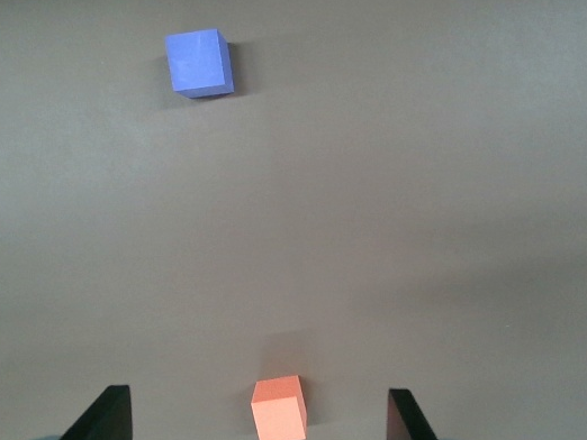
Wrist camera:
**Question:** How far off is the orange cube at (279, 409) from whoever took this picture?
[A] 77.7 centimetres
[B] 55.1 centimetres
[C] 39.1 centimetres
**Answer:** B

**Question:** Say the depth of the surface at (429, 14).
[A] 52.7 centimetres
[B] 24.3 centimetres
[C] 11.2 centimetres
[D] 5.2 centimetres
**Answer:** A

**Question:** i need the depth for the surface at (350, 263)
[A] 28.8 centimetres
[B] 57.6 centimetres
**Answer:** B

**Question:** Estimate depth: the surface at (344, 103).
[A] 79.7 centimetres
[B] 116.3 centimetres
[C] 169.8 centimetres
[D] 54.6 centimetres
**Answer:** D

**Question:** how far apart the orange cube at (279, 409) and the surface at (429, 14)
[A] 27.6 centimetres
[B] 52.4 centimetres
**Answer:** B

